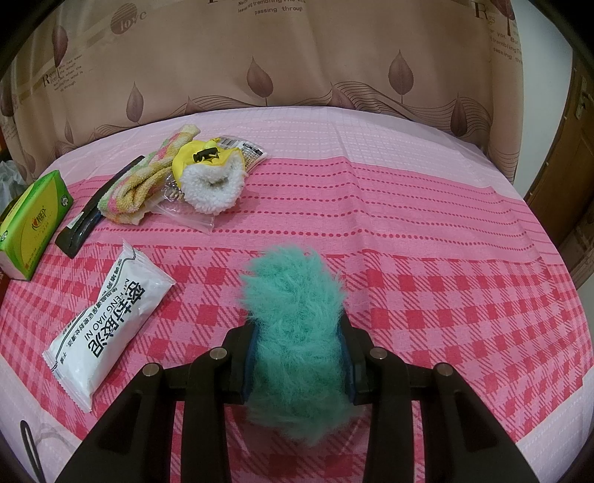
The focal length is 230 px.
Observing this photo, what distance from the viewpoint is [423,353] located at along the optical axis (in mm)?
110

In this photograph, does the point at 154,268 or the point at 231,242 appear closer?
the point at 154,268

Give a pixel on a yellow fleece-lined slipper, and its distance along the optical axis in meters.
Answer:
[209, 178], 0.143 meters

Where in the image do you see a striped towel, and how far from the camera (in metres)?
(144,185), 0.157 metres

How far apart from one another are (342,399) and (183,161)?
0.20 metres

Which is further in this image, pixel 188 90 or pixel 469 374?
pixel 188 90

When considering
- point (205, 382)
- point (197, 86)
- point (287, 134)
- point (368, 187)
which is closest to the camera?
point (205, 382)

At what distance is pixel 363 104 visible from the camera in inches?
13.54

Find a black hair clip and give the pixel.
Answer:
(89, 219)

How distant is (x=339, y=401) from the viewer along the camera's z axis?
3.24 inches

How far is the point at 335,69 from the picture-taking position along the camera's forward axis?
0.29 m

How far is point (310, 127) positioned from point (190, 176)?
228 millimetres

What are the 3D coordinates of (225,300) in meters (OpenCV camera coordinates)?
(-0.041, 0.027, 0.131)

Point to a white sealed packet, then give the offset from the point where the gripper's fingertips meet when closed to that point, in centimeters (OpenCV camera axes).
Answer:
(111, 319), offset (-10.8, 0.1, -3.2)

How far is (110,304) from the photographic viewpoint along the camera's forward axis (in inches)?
4.11

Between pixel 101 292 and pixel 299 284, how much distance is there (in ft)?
0.46

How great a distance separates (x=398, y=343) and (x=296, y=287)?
0.226 feet

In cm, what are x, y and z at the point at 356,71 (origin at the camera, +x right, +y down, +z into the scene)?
(11.1, -32.6, 29.5)

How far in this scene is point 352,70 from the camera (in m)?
0.29

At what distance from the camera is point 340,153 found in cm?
24.7

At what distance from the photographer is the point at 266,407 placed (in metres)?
0.08
